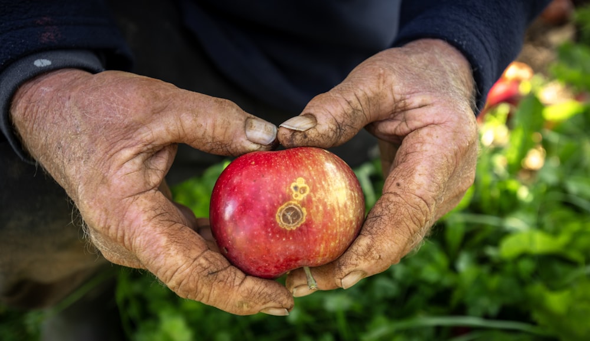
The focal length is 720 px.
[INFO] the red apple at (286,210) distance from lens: 0.337 metres.
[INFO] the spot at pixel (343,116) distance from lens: 0.358 metres.
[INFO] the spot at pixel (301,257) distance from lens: 0.342 metres.
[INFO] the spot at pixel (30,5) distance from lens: 0.359 metres.
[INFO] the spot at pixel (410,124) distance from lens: 0.371 metres.
